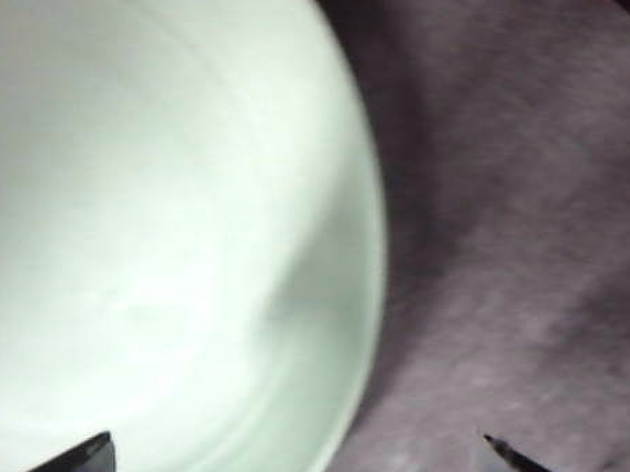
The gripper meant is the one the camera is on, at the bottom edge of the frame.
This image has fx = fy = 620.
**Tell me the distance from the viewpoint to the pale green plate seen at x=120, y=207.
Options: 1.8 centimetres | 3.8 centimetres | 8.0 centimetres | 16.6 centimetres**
16.6 centimetres

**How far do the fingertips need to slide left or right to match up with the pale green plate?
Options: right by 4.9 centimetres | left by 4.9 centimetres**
left by 4.9 centimetres

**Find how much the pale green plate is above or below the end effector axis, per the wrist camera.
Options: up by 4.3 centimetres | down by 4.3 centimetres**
up by 4.3 centimetres

